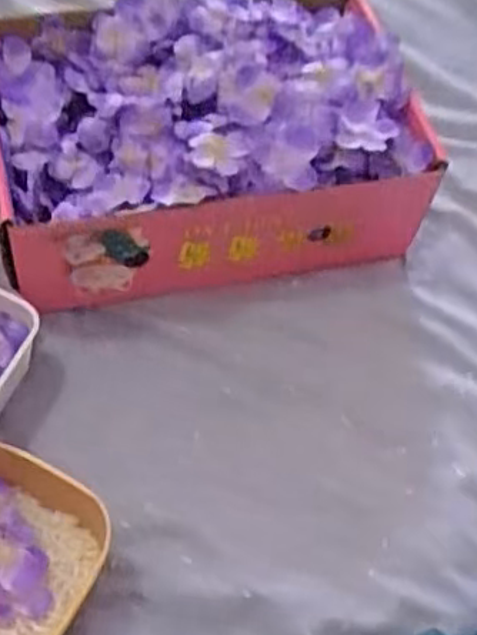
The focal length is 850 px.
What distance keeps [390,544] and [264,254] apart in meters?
0.233

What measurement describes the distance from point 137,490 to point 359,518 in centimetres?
15.5

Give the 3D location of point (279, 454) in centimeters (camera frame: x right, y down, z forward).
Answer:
(3.0, 10.1, 61.7)

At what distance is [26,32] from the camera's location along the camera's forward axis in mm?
685

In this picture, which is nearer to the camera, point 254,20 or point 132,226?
point 132,226

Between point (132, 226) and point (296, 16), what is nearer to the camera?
point (132, 226)

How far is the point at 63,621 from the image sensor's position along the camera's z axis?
19.91 inches

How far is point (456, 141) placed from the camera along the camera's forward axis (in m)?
0.762

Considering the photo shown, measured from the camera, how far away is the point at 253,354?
0.663 metres

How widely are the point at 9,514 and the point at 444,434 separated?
0.314 m

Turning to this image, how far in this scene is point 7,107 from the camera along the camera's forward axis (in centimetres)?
65.3

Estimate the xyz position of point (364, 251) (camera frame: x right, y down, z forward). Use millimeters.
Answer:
(103, -52, 707)

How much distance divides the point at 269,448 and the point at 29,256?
21.9 centimetres

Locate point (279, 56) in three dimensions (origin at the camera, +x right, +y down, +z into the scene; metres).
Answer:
(0.029, -0.188, 0.642)

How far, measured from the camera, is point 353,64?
649 mm

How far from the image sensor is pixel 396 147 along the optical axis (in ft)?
2.099

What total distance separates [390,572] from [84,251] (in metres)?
0.303

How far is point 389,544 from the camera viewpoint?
569 mm

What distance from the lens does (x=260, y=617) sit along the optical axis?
20.77 inches

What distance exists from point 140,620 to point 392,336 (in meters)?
0.291
